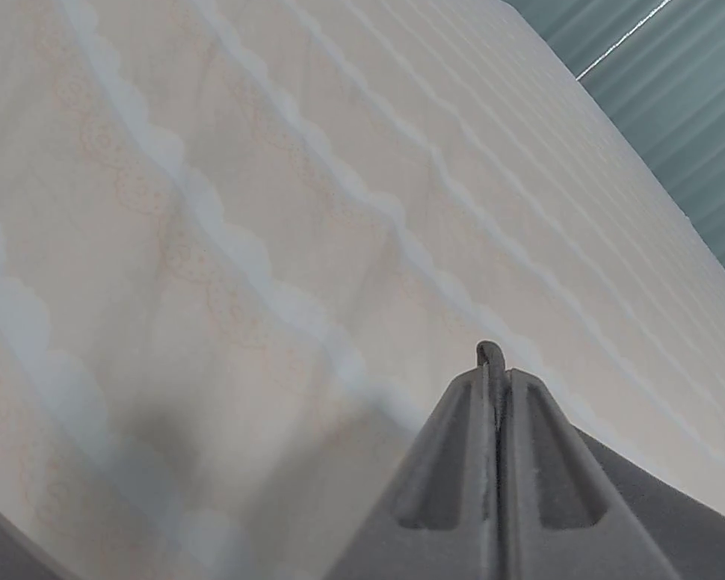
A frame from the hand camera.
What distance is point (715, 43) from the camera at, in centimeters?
75.9 centimeters
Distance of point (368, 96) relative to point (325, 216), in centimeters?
11.5 centimeters
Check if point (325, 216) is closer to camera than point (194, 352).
no
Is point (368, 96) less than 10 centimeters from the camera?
no
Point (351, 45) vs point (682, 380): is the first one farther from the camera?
no
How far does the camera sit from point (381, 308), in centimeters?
17.8 centimeters
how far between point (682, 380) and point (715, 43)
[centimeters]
133.8 centimeters
